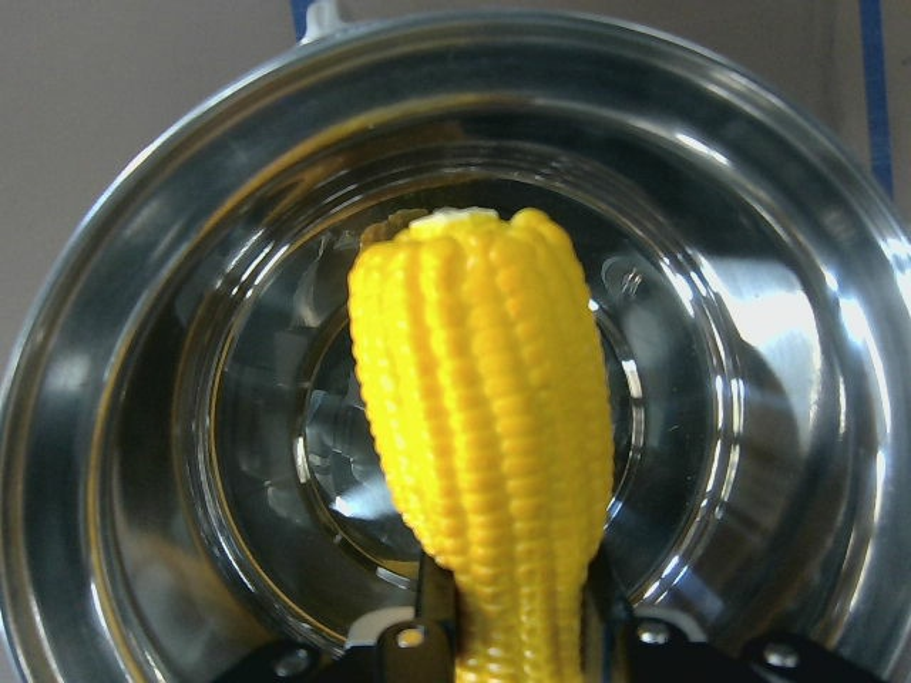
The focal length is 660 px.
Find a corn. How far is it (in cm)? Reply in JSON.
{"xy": [478, 359], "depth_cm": 11.9}
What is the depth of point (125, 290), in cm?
15.2
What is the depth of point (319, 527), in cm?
24.9
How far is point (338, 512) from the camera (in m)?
0.25
